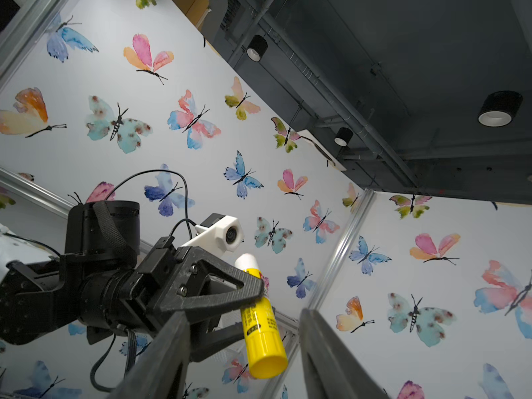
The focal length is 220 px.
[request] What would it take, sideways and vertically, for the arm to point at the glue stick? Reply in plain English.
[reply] Getting the TCP in line with the glue stick takes 0.6 inches right and 1.9 inches down.
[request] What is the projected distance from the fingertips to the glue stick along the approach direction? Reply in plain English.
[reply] The forward offset of the glue stick from the gripper's fingertips along the approach axis is 0.8 inches.
